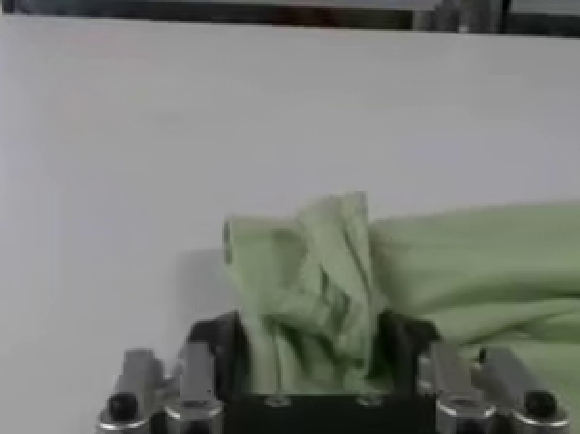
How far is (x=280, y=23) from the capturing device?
4.287 feet

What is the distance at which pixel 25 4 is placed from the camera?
1.34 metres

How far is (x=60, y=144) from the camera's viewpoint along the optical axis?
0.37m

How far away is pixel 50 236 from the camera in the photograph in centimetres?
29.3

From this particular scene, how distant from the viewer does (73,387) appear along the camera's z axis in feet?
0.72

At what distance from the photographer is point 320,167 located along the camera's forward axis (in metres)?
0.36

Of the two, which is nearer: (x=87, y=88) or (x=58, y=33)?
(x=87, y=88)

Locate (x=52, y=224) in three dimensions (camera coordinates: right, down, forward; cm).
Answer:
(-11.4, 0.4, 30.1)

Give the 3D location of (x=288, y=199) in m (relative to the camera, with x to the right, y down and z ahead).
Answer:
(-0.001, -0.009, 0.329)

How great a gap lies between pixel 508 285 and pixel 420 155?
13.1cm

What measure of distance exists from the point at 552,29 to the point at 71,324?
1313mm

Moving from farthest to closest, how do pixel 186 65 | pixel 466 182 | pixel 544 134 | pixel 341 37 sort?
pixel 341 37, pixel 186 65, pixel 544 134, pixel 466 182

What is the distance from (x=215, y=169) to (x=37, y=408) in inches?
6.88

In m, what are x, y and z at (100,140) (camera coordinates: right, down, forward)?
(-0.114, -0.046, 0.375)

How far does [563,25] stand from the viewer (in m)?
1.31

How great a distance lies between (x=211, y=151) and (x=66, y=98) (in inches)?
4.95

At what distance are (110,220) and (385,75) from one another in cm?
26.2

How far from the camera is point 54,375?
222 millimetres

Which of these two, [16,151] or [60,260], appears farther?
[16,151]

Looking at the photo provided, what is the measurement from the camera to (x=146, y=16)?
4.308 ft

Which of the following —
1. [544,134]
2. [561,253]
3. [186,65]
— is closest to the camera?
[561,253]

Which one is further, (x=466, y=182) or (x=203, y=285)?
(x=466, y=182)

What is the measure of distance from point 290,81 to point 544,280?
0.26 m
